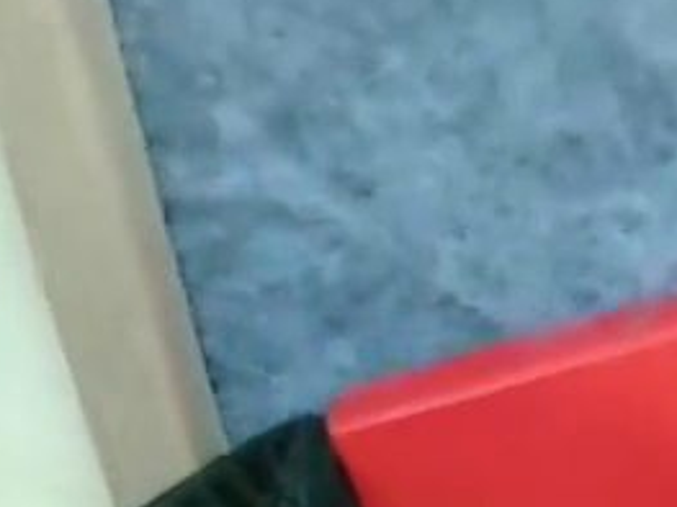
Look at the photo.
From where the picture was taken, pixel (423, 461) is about 10.8 cm away.
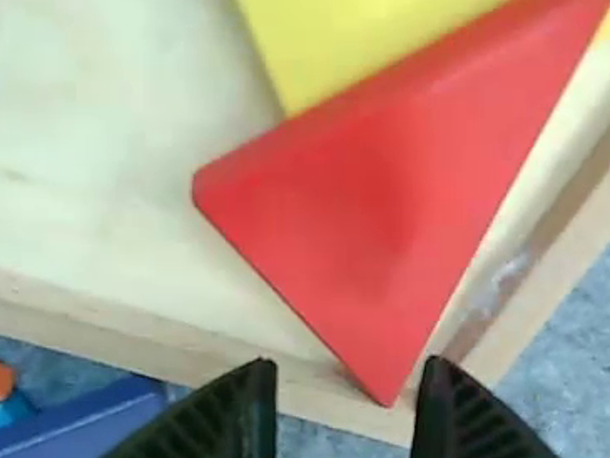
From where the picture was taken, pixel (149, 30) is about 11.7 cm away.
